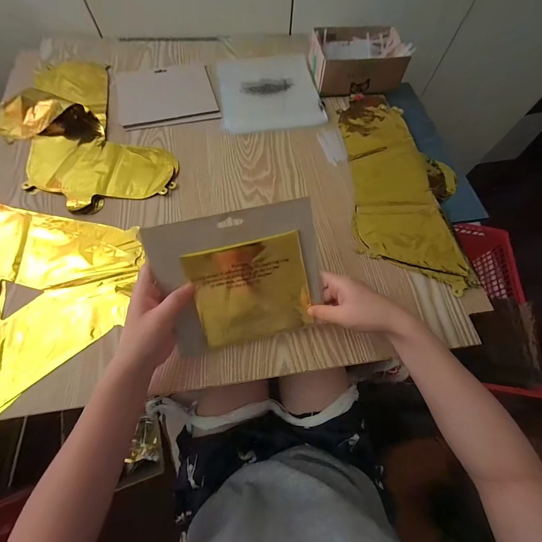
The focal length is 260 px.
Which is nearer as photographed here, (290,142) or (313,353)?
(313,353)

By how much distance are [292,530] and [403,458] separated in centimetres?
44.2

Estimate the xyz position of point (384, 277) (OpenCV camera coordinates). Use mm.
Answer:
(175, 10, 402)

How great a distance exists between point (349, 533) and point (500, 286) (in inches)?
31.76

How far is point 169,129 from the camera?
0.524 meters

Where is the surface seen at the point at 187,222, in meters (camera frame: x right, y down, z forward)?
(-0.092, -0.053, 0.287)

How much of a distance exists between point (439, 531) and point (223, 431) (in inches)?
18.70

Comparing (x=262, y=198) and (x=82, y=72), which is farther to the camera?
(x=82, y=72)

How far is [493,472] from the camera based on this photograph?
261 mm

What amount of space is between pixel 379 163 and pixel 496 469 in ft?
1.543

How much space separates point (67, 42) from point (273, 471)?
995mm

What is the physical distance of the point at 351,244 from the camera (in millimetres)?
426

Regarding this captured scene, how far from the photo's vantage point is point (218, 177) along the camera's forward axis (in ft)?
1.563

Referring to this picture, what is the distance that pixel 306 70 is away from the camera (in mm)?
601

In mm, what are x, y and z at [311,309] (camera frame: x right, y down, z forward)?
(52, 49, 332)

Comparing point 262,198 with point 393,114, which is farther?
point 393,114

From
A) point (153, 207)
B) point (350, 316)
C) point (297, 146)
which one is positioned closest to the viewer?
point (350, 316)

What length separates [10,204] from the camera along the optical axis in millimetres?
436

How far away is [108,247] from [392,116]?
0.602 metres

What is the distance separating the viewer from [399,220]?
1.495 feet

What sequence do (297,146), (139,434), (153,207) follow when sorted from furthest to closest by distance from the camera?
(139,434)
(297,146)
(153,207)

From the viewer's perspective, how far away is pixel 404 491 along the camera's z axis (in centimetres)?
56.1

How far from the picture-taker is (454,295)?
1.277 ft
